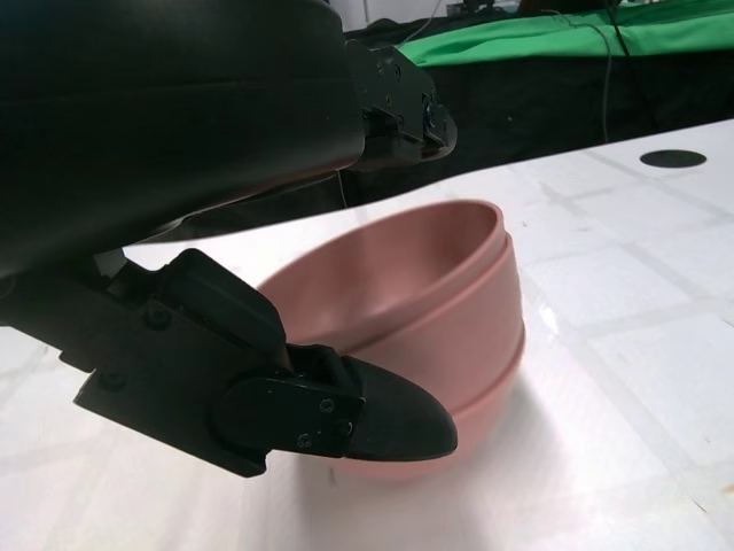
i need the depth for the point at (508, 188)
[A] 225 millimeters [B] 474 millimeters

[B] 474 millimeters

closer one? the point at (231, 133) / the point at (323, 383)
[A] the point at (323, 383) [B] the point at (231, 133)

[B] the point at (231, 133)

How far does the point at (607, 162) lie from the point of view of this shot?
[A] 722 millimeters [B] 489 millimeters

[B] 489 millimeters

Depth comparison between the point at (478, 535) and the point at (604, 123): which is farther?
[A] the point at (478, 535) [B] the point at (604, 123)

[B] the point at (604, 123)

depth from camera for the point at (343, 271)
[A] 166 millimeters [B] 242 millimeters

[B] 242 millimeters

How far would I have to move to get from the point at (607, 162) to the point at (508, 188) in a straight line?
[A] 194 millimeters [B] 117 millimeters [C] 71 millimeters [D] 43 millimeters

[B] 117 millimeters

